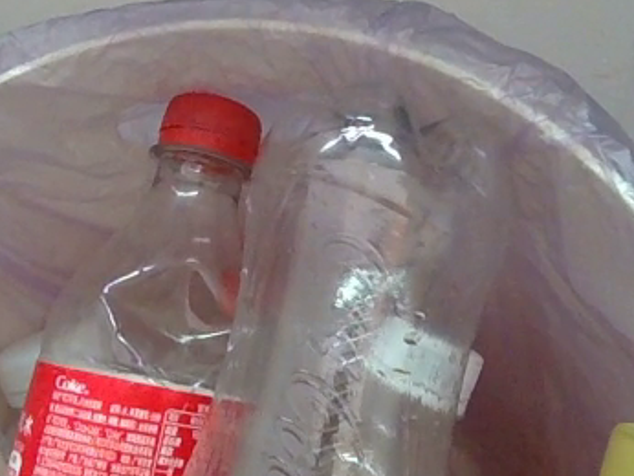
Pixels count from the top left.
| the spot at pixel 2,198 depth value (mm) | 223 |
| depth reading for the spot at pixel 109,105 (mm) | 210 |
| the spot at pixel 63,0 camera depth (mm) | 605 |
